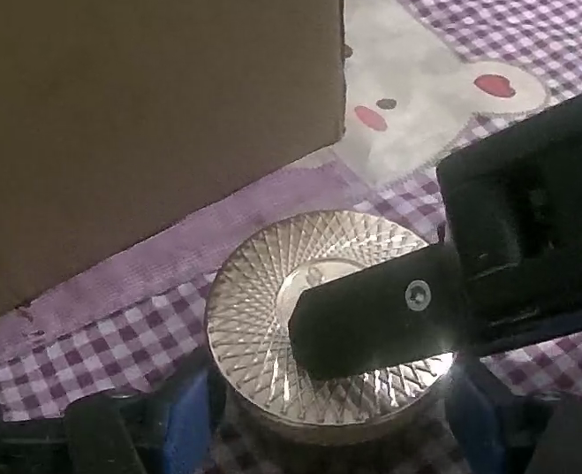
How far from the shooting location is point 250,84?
19.9 cm

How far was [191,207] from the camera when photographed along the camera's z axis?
0.725 feet

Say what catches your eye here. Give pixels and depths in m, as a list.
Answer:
- round gold jar [254, 333]: 0.141 m
- open cardboard box [26, 51]: 0.150 m

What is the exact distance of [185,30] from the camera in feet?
0.568

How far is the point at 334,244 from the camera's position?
0.498 feet

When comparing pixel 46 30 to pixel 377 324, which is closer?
pixel 377 324

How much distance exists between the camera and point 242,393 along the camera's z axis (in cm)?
13.4

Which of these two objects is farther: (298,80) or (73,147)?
(298,80)

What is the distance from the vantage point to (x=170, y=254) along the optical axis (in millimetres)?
214

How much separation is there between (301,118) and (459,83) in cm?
7.6

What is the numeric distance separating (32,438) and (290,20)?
0.458 ft

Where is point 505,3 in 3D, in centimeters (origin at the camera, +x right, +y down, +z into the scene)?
(10.1, -11.1, 29.3)

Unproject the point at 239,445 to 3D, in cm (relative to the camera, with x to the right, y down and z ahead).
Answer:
(-1.4, 5.5, 17.1)

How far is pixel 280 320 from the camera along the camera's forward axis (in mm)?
143

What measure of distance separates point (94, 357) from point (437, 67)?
17.5 cm

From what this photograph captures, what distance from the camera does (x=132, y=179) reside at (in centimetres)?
19.8

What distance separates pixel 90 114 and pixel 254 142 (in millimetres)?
61

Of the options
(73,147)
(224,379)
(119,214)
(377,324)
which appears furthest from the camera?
(119,214)
